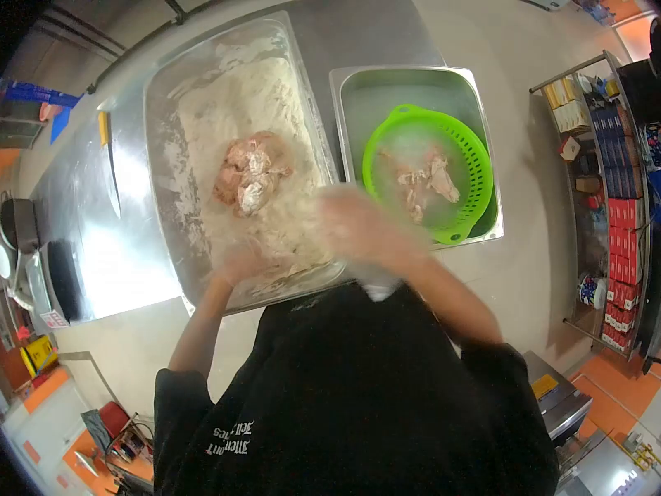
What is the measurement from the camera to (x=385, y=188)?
1.403 feet

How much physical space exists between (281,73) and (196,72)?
0.195 m

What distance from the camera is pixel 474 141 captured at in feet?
1.190

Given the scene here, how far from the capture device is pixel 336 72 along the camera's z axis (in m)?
0.344

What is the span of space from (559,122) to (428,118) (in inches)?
60.99

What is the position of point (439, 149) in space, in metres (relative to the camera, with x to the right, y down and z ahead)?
(0.194, -0.180, 0.404)

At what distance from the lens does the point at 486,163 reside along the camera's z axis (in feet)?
1.186

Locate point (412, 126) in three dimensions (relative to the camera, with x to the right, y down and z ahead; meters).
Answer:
(0.140, -0.215, 0.393)

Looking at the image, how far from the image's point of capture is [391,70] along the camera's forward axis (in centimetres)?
33.5

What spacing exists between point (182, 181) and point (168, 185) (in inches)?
1.93

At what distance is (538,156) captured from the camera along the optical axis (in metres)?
1.093

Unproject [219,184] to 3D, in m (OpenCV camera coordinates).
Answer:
(-0.236, -0.134, 0.486)

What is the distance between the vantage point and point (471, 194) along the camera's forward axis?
413 mm

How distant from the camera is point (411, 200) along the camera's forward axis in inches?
16.78

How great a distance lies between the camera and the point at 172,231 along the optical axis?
39.7cm
